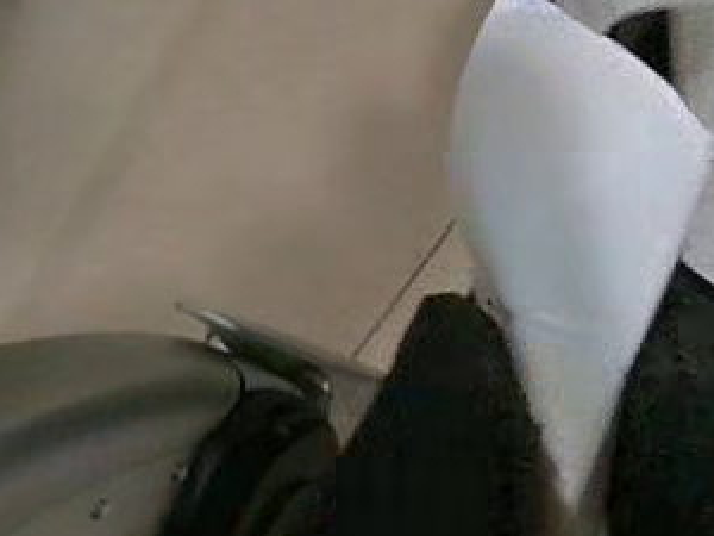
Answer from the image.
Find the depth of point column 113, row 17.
34.3 inches.
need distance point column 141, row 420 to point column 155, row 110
22.7 inches.
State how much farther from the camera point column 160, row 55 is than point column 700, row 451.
30.8 inches.
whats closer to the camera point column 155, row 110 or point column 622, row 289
Point column 622, row 289.
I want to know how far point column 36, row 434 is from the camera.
10.8 inches.
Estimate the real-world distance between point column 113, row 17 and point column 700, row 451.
34.4 inches.
